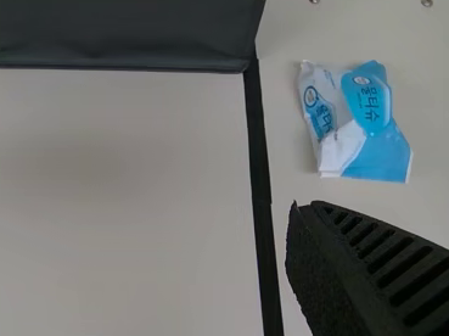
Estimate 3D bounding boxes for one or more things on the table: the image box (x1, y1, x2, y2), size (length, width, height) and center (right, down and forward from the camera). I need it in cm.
- blue white plastic packet: [298, 61, 412, 183], [13.2, 8.7, 6.5], [12.8, -5.1, 50.3] cm

